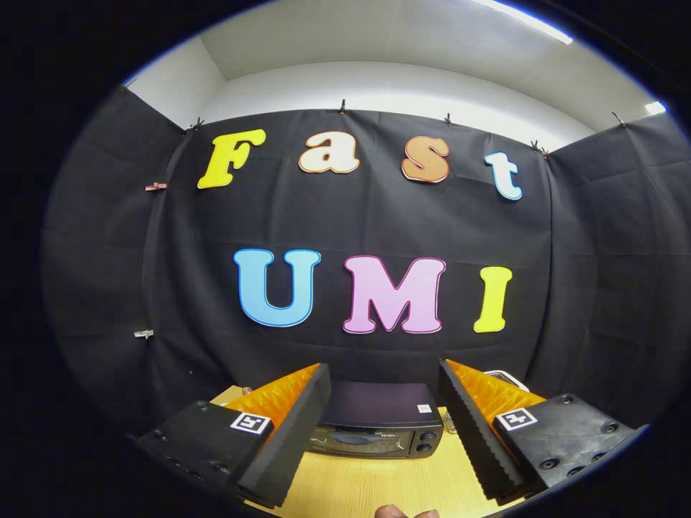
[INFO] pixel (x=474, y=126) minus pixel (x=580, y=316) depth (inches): 18.4
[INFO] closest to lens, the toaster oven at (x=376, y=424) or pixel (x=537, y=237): toaster oven at (x=376, y=424)
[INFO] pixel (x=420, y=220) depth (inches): 34.6
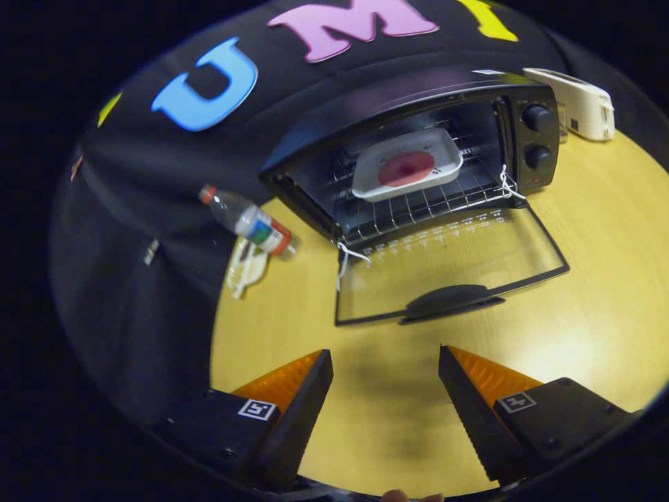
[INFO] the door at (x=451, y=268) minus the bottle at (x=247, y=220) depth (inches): -3.9
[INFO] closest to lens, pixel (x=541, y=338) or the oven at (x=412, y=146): pixel (x=541, y=338)
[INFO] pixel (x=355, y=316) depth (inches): 11.4
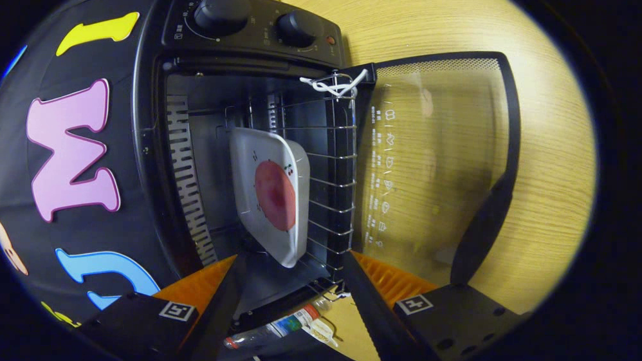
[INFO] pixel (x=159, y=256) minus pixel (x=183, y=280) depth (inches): 12.1
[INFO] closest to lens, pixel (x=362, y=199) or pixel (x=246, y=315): pixel (x=246, y=315)
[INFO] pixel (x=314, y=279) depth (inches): 8.7
